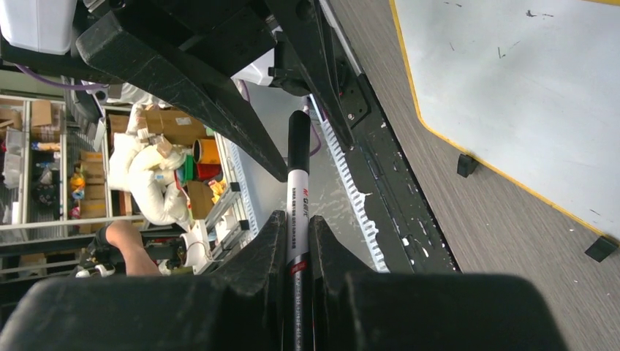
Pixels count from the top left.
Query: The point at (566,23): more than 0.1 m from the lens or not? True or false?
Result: true
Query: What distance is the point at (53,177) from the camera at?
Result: 3.440 m
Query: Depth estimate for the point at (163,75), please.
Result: 0.136 m
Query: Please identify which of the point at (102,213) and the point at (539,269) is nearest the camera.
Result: the point at (539,269)
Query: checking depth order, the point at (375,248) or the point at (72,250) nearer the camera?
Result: the point at (375,248)
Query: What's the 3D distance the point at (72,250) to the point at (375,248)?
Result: 3.912 m
